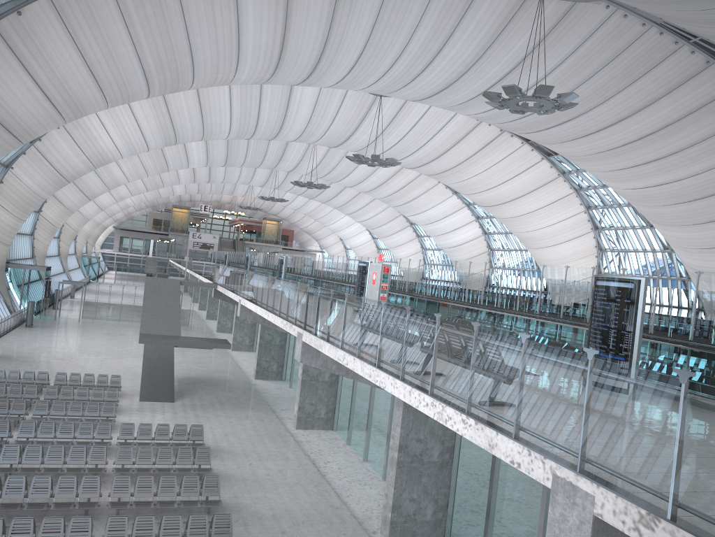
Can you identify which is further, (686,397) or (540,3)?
(540,3)

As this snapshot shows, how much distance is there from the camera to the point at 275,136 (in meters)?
50.3

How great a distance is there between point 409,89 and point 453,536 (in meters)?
25.6

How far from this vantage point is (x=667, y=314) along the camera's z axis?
12299mm

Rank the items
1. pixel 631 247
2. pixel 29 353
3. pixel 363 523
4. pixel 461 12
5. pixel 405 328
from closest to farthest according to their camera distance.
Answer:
pixel 405 328
pixel 363 523
pixel 461 12
pixel 29 353
pixel 631 247

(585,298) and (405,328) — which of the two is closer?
(405,328)

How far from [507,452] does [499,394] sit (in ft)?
1.91

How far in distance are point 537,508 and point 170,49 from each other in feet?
76.4

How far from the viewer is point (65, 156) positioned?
1670 inches

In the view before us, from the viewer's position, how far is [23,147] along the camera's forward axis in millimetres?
39896

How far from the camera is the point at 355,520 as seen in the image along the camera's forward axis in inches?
637

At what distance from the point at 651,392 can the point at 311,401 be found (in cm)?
2126

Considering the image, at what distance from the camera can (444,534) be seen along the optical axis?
622 inches

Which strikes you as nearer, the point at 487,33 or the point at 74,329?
the point at 487,33

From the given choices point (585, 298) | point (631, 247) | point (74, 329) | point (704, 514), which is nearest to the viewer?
point (704, 514)

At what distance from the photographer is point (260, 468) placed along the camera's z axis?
63.5 feet

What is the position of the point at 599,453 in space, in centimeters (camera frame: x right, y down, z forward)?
(196, 150, 502)

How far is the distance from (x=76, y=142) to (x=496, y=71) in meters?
28.1

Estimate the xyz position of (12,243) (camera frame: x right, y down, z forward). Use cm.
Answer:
(-2867, -206, 5152)

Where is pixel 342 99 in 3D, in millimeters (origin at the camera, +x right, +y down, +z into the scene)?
(-1093, -12272, 45065)

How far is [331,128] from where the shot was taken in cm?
4854

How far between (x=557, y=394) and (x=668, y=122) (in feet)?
110

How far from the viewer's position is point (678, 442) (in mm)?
4314
